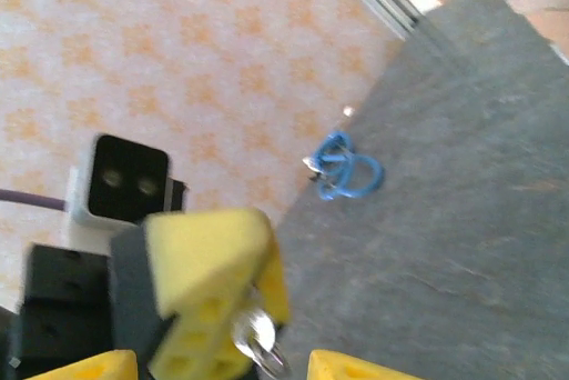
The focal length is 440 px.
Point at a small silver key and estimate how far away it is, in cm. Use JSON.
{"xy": [261, 340], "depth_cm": 13.9}
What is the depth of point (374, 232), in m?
0.469
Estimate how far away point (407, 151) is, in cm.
50.9
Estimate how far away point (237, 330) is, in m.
0.137
